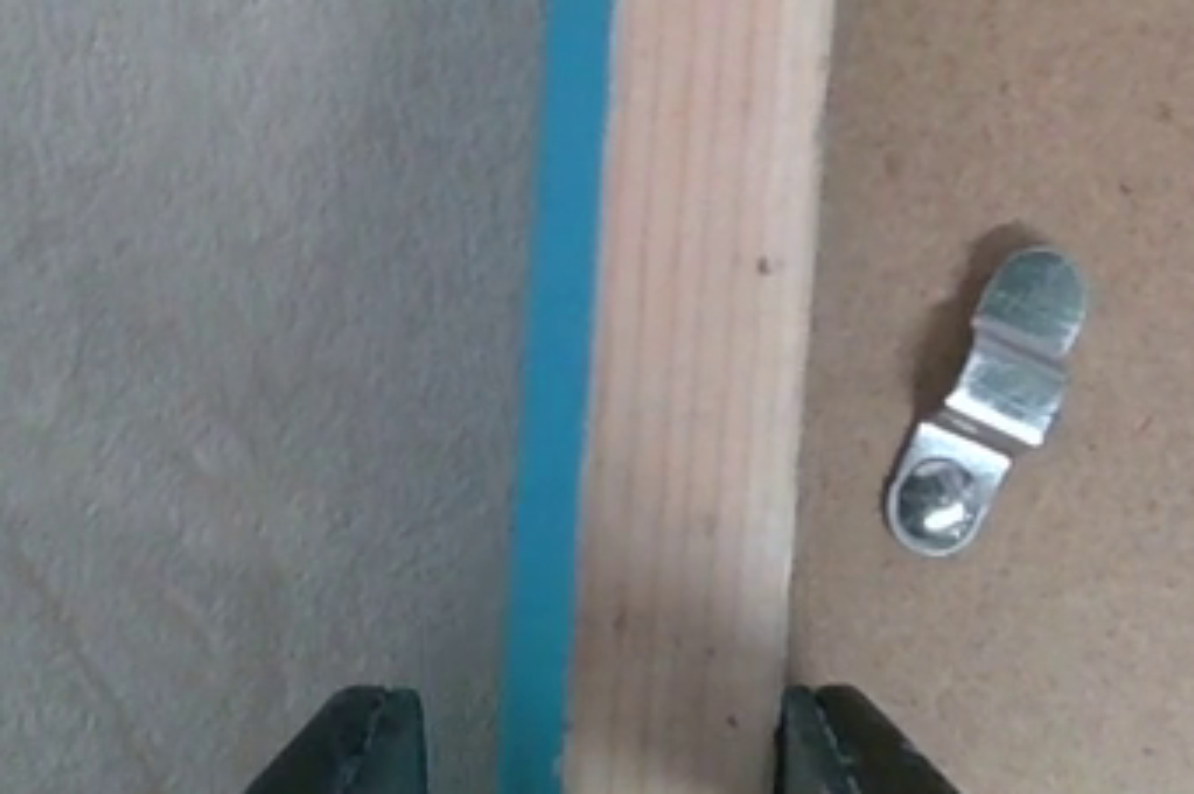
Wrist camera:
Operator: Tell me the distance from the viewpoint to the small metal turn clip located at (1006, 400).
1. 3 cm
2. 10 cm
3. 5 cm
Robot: 2. 10 cm
